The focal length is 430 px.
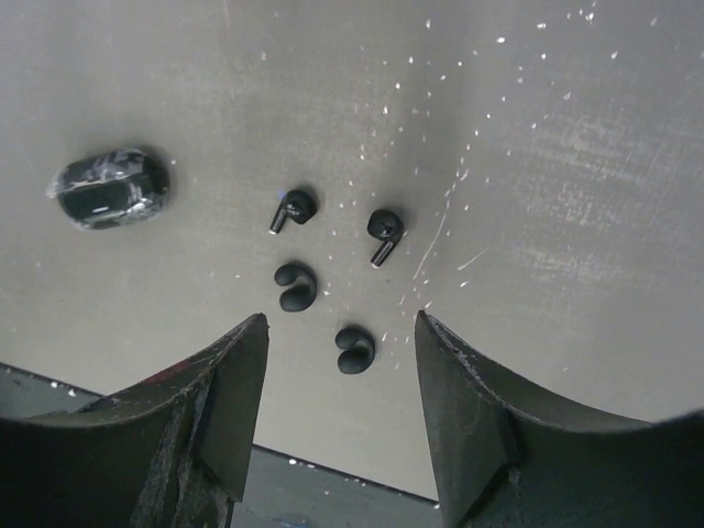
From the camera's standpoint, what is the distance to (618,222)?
0.192m

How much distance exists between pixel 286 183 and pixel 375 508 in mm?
230

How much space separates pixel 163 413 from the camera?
0.226 ft

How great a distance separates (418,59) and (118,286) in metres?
0.231

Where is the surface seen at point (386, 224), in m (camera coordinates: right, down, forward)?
(0.017, -0.021, 0.211)

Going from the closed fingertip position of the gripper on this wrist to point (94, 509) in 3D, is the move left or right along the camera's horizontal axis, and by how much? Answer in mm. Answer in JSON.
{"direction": "left", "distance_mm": 28}

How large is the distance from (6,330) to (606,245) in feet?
1.350

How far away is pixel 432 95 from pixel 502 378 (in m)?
0.142

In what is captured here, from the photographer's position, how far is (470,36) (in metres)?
0.180

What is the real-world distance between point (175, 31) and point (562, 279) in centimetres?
22.5

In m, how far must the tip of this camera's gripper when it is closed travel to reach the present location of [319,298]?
0.099

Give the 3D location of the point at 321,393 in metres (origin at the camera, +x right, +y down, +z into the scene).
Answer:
(-0.019, 0.080, 0.273)

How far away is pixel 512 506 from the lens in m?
0.067

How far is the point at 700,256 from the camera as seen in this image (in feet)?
0.620

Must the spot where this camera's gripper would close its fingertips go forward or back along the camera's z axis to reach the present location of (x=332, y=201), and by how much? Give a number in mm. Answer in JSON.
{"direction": "forward", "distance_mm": 74}

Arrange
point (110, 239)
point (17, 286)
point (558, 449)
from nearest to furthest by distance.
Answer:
point (558, 449)
point (110, 239)
point (17, 286)

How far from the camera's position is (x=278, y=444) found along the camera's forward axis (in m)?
0.301

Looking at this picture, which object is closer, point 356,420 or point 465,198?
point 465,198

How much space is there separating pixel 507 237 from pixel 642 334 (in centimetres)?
8.2

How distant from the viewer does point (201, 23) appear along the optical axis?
20.5 cm

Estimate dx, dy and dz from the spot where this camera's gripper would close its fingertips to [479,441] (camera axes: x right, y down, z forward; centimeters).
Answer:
(2.7, 1.2, -6.9)

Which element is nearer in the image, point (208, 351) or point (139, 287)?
point (208, 351)

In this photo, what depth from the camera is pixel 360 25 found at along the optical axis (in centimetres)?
18.9

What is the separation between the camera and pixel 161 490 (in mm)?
64

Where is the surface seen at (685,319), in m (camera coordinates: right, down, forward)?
(0.157, 0.024, 0.201)

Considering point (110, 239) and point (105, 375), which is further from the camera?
point (105, 375)

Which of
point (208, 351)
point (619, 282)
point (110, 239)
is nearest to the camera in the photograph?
point (208, 351)
